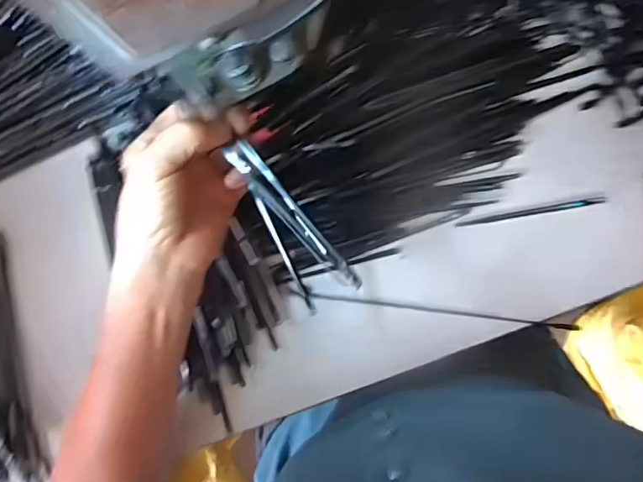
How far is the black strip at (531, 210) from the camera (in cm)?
34.4
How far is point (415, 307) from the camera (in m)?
0.349
